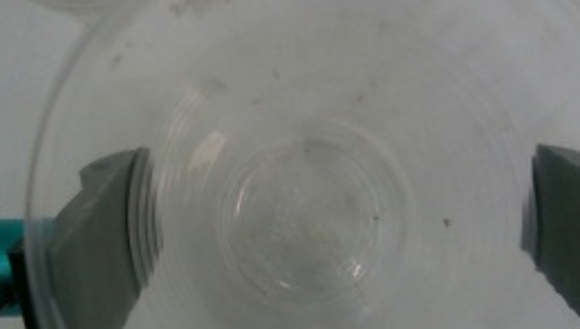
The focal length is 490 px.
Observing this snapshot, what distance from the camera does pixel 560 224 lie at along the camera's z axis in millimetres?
92

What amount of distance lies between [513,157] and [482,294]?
4.3cm

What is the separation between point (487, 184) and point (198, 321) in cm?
9.5

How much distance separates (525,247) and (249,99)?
0.094 meters

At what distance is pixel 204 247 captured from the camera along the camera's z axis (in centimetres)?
14.3

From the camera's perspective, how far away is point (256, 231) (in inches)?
5.69

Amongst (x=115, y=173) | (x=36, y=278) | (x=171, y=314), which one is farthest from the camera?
(x=171, y=314)

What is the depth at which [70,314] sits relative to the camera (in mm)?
65

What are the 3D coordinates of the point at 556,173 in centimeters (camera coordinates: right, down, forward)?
(5.0, 0.2, 9.2)

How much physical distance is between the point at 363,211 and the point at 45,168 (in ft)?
0.314

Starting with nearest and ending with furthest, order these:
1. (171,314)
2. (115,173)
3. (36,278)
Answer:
(36,278) < (115,173) < (171,314)

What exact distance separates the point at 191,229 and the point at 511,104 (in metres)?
0.106

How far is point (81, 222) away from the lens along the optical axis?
0.236 feet

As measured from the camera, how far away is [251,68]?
0.151 m

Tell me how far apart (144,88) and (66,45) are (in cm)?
2.9

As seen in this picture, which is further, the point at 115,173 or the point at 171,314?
the point at 171,314

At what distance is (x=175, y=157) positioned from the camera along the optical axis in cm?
14.7

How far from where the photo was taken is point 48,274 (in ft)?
0.210

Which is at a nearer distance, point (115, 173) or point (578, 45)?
point (115, 173)

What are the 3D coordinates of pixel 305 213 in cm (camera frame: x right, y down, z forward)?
(0.5, 1.5, 14.6)

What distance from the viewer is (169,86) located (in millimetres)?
150

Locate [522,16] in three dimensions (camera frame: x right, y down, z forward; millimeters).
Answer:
(76, -48, 157)

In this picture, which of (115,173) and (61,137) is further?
(61,137)
